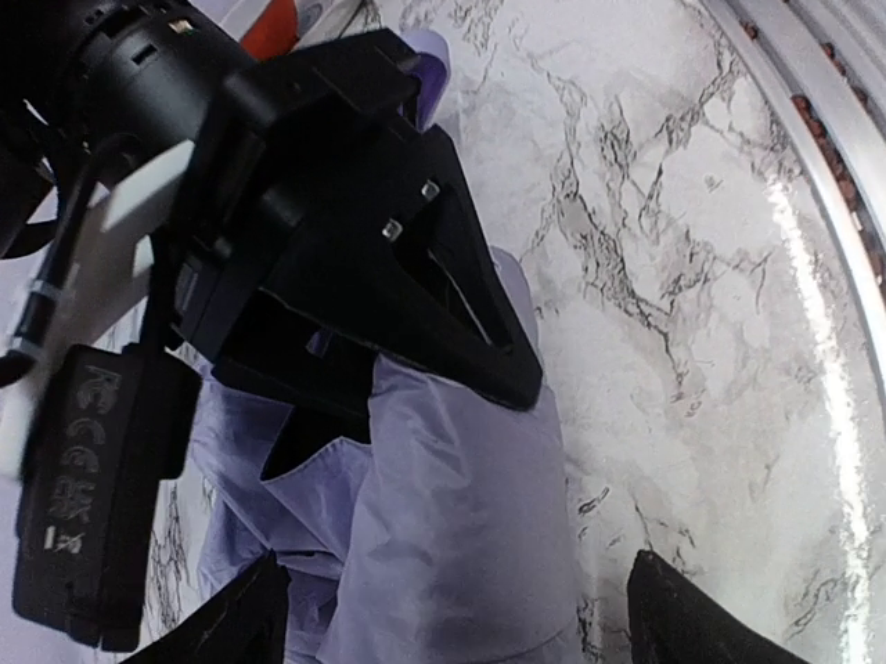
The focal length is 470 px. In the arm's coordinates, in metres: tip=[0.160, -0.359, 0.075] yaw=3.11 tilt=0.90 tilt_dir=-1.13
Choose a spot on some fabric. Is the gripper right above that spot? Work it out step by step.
Fabric: at (422, 542)
Going straight down, the gripper lands at: (456, 584)
Offset right in the image ≈ -0.004 m
Offset up in the image ≈ 0.010 m
Image right, in the arm's axes = (cos(yaw), sin(yaw)) = (cos(3.11), sin(3.11)) = (-1.000, 0.032)
Image up, in the arm's axes = (-sin(yaw), cos(yaw)) = (-0.032, -1.000)
Move = offset right · image right + offset up · image up = -0.004 · (-1.000, 0.032) + 0.010 · (-0.032, -1.000) = (0.004, -0.010) m
Goal = tip + move = (0.160, -0.359) + (0.004, -0.010) = (0.164, -0.369) m
Length of the move = √(0.004² + (-0.010)²) = 0.011 m
Lined up (within 0.02 m)? 0.011 < 0.02, so yes
